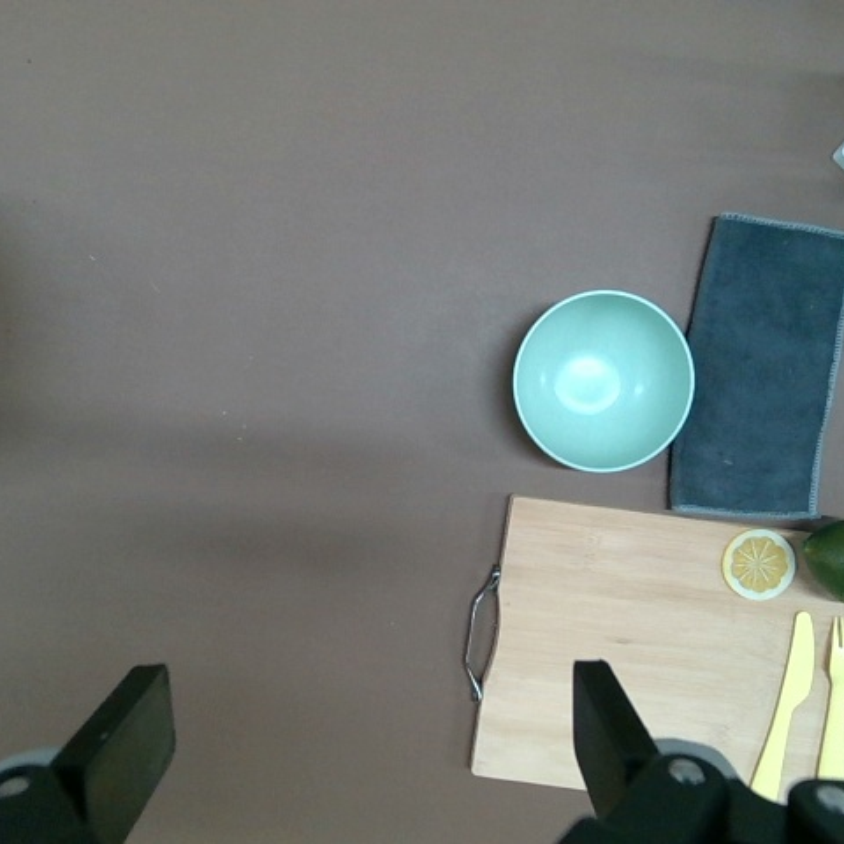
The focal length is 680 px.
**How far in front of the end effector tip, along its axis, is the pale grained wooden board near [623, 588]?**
About 37.2 cm

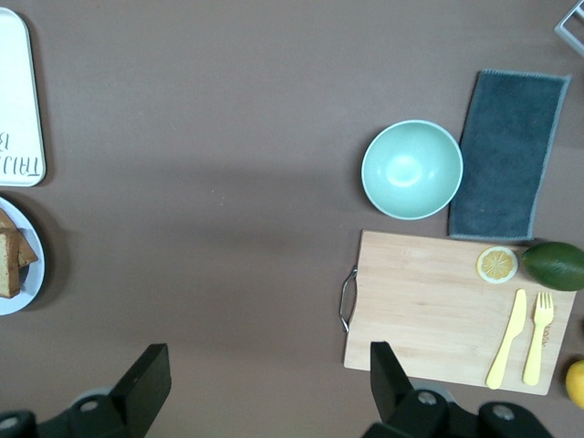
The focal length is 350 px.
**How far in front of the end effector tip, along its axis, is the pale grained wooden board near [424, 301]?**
About 37.4 cm

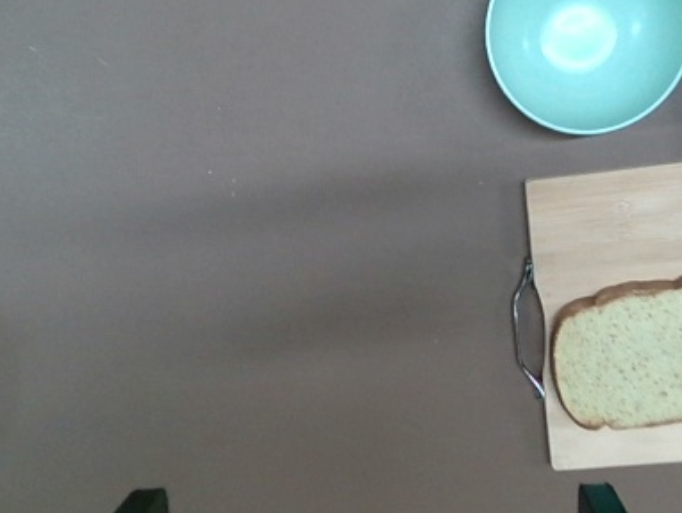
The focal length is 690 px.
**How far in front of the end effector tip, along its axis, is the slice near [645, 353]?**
About 35.3 cm

